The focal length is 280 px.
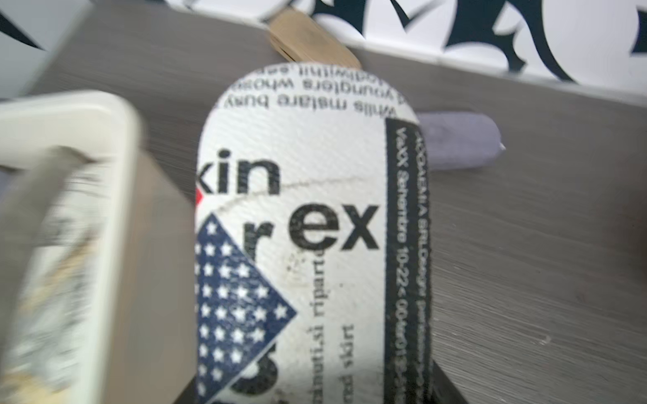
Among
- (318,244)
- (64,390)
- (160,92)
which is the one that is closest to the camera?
(318,244)

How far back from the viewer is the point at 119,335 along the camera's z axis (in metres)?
0.163

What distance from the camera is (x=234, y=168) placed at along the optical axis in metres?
0.062

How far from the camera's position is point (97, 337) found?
0.481ft

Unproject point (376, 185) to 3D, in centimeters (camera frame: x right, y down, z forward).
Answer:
(1.2, -0.3, 6.3)

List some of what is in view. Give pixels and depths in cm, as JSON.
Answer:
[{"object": "flag-print case", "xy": [309, 231], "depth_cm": 6.0}, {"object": "storage tub", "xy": [68, 102], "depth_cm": 19.6}]

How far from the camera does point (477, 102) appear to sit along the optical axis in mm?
385

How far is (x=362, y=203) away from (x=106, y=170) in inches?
9.44

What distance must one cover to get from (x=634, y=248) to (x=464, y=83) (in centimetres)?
26.5

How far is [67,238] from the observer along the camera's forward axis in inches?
7.37

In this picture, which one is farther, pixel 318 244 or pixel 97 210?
pixel 97 210

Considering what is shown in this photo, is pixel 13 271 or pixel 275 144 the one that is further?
pixel 13 271

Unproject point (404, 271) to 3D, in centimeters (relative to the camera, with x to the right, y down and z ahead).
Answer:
(1.8, 1.4, 6.1)

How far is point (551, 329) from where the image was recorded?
0.936 feet

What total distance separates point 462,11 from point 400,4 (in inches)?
3.24

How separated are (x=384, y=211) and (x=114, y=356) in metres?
0.179

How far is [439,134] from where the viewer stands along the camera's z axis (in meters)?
0.323

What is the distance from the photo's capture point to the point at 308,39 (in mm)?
392
